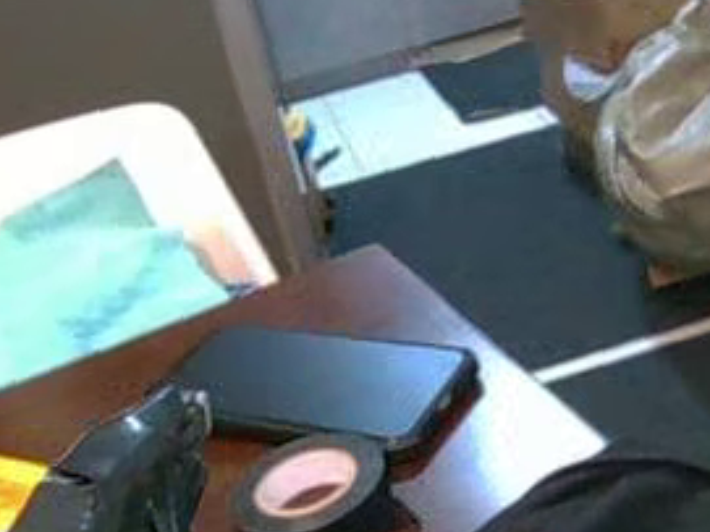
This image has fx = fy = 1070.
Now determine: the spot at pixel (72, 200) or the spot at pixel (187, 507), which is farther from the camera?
the spot at pixel (72, 200)

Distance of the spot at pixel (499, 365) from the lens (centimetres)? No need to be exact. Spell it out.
fifty centimetres

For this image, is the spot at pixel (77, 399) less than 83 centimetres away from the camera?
yes

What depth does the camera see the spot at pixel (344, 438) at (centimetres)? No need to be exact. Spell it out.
forty-five centimetres

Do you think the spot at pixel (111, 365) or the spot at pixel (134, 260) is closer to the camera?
the spot at pixel (111, 365)

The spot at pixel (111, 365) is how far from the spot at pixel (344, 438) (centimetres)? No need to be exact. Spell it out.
twenty-two centimetres

